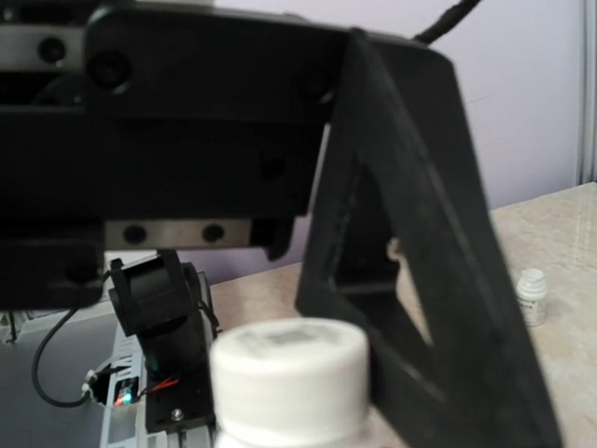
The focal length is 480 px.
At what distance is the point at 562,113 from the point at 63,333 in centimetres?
90.8

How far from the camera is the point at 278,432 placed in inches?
2.50

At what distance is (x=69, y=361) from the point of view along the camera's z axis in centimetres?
56.1

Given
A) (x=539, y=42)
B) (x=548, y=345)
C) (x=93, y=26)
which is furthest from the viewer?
(x=539, y=42)

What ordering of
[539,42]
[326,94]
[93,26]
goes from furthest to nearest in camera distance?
[539,42] > [326,94] > [93,26]

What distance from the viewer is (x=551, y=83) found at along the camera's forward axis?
2.508 feet

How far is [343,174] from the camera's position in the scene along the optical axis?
9.0 cm

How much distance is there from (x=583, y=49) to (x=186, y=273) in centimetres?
77.8

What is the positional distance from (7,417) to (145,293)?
0.807ft

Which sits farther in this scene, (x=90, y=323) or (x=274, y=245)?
(x=90, y=323)

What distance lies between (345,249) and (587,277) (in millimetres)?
573

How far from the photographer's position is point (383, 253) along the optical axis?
0.101m

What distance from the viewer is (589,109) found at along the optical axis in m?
0.782

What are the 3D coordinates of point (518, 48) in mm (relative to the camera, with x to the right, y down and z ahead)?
(374, -294, 723)

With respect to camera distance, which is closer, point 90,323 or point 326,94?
point 326,94

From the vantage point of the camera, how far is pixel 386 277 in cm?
10.3

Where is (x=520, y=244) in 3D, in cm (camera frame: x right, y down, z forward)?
(32.5, 2.8, 64.2)

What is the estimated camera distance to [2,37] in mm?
81

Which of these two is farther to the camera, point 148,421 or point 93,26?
point 148,421

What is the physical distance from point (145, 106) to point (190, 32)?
1.6 cm

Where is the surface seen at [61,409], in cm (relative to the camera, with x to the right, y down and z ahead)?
(-25.8, 20.5, 47.7)

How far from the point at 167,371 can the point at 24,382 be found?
206 mm

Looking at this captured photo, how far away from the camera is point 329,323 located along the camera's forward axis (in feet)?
0.267
